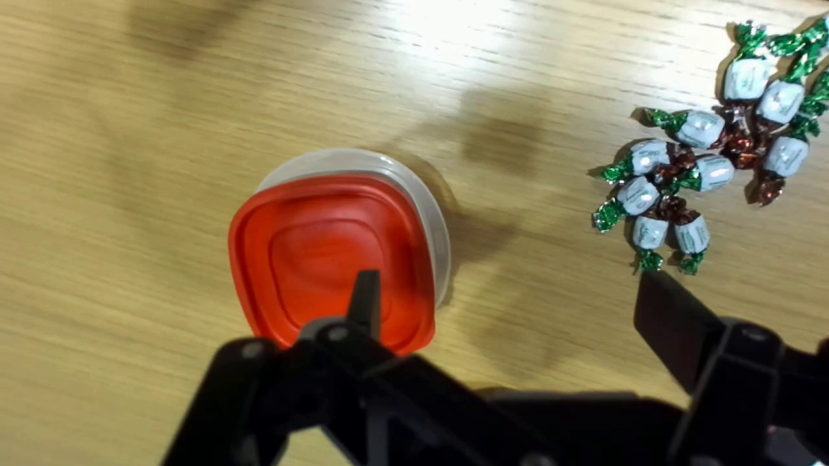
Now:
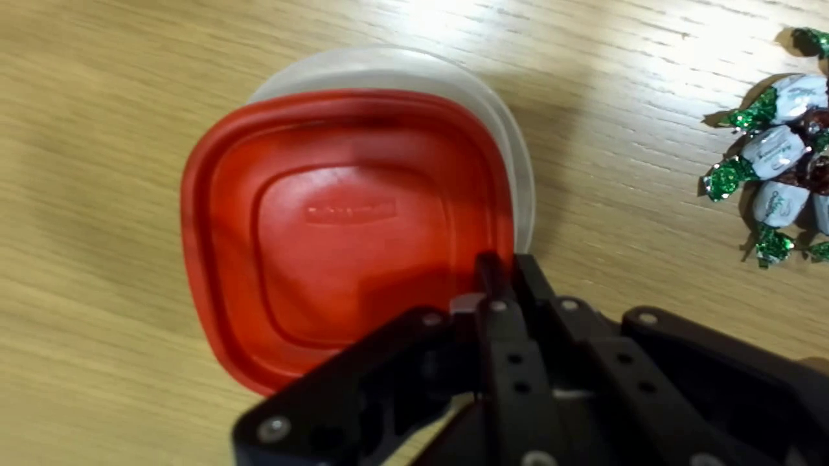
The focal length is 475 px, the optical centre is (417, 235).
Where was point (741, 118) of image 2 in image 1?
[612, 171]
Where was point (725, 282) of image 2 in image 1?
[622, 291]
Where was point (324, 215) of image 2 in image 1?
[310, 252]
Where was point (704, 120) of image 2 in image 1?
[589, 173]
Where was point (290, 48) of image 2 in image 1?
[292, 134]
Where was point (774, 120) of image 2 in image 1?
[635, 173]
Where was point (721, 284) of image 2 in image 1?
[620, 292]
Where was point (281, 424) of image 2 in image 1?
on the gripper
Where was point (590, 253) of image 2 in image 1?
[518, 272]
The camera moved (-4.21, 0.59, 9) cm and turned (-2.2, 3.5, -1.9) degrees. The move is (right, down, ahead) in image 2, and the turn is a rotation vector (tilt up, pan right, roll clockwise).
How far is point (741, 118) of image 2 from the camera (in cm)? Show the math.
In image 1: (612, 171)
Lens distortion: small
Corrected for the turn = (612, 171) rotated by (2.2, -3.5, 1.9) degrees = (582, 160)
Parallax in x = 582 - 741 = -159 px
Pixels from centre = 582 - 417 = 165 px
Depth = (focal length * move right - pixels from centre * move ahead) / parallax = (475 * (-4.21) - 165 * 9) / (-159) = (-1999.75 - 1485) / (-159) = -3484.75 / (-159) = 21.9 cm
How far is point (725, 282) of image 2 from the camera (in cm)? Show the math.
In image 1: (622, 291)
Lens distortion: small
Corrected for the turn = (622, 291) rotated by (2.2, -3.5, 1.9) degrees = (586, 278)
Parallax in x = 586 - 725 = -139 px
Pixels from centre = 586 - 417 = 169 px
Depth = (focal length * move right - pixels from centre * move ahead) / parallax = (475 * (-4.21) - 169 * 9) / (-139) = (-1999.75 - 1521) / (-139) = -3520.75 / (-139) = 25.3 cm
